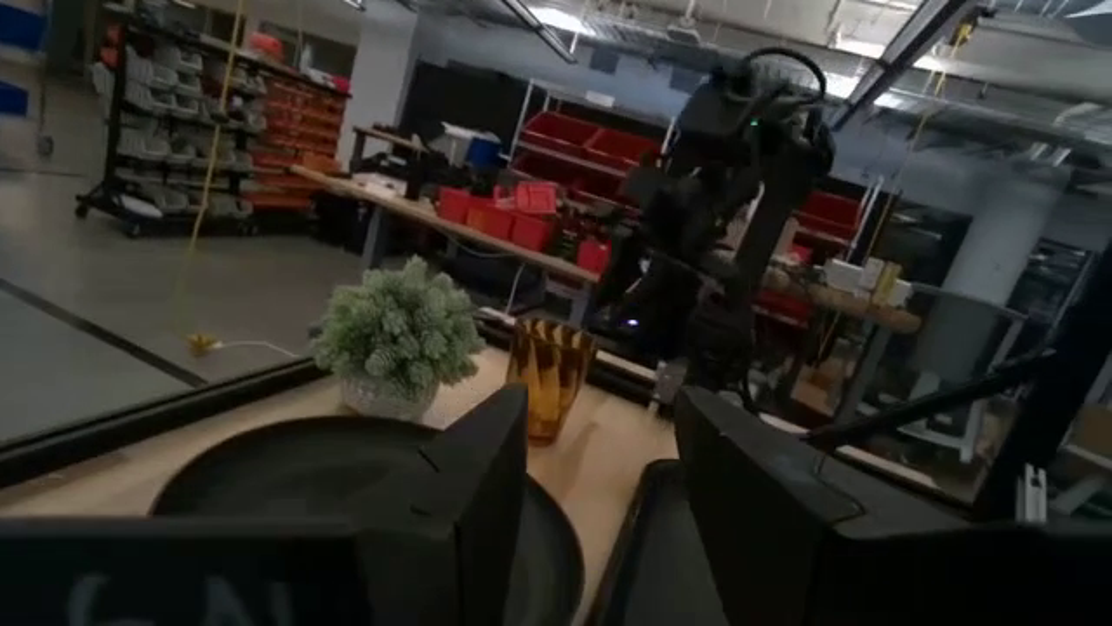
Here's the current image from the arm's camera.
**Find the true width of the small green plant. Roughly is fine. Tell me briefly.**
132 millimetres wide.

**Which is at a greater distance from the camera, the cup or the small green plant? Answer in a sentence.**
The cup, it's more distant.

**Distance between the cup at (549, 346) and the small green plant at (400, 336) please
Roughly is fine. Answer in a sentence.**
I get 145 millimetres.

